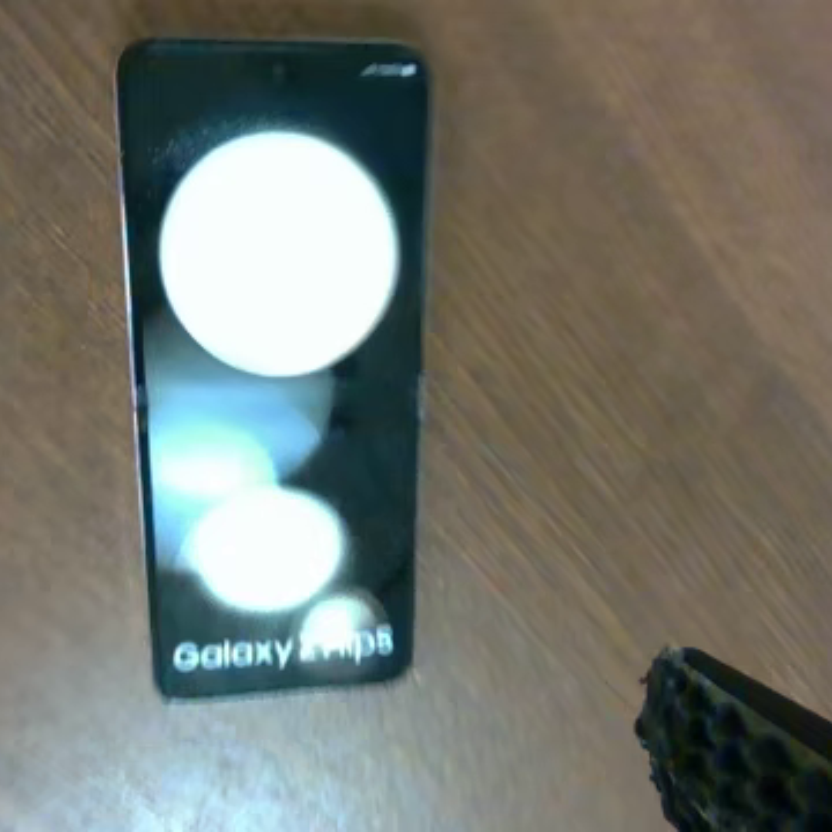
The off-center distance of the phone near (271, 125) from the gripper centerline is 9 millimetres left.
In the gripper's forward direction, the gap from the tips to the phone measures 113 millimetres.
